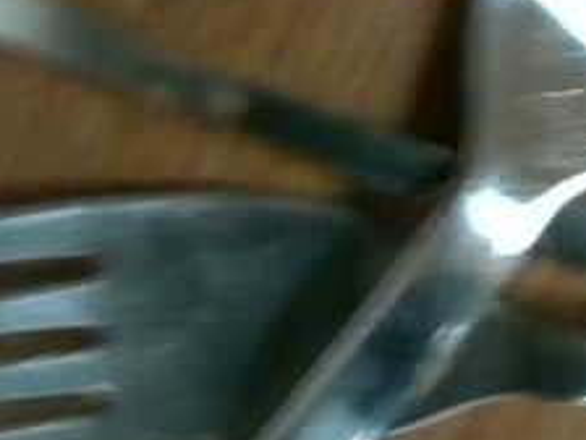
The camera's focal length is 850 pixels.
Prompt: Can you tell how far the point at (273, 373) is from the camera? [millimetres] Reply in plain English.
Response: The range from the camera to the point at (273, 373) is 84 mm.

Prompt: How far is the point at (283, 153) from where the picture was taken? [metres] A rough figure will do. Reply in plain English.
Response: Along the camera's viewing axis, the point at (283, 153) is 0.08 m out.

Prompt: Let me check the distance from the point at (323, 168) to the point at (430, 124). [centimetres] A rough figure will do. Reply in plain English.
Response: The vector from the point at (323, 168) to the point at (430, 124) has a length of 1 cm.

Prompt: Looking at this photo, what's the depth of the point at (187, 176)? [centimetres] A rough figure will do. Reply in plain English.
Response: The distance between the lens and the point at (187, 176) is 8 cm.

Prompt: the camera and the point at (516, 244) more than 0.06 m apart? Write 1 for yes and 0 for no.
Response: 1

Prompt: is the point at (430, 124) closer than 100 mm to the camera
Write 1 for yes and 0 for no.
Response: 1

